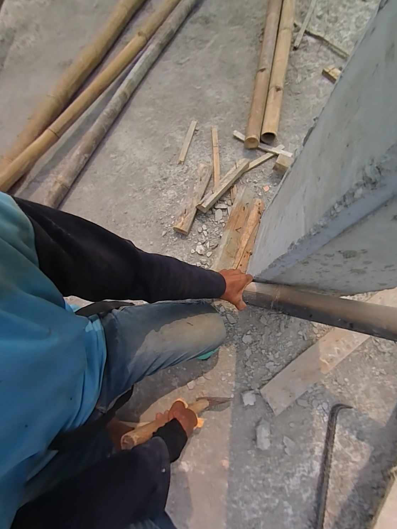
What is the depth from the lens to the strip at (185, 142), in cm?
99.1
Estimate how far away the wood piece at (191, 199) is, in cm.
89.5
